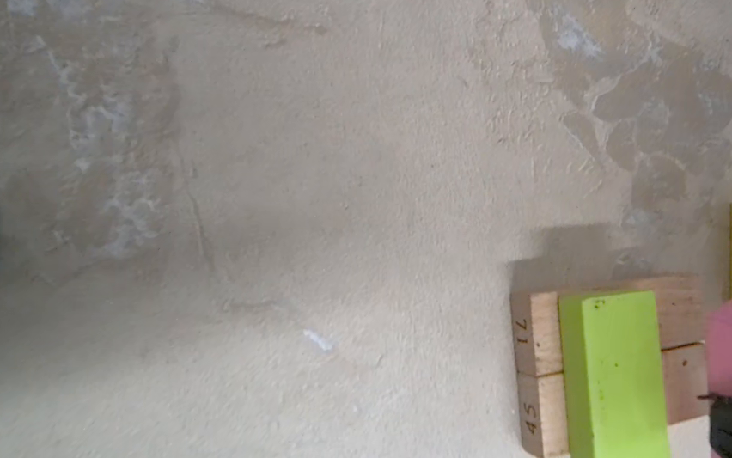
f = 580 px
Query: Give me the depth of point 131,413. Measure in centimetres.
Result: 16.8 centimetres
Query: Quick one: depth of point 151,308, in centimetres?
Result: 17.1 centimetres
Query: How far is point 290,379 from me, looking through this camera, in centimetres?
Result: 17.8 centimetres
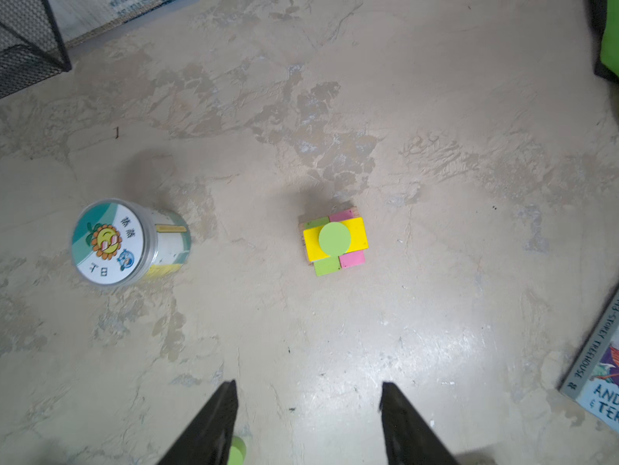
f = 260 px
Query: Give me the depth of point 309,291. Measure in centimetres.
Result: 33.1 centimetres
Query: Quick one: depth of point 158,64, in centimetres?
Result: 35.4 centimetres
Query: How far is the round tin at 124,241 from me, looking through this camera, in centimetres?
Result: 25.6 centimetres
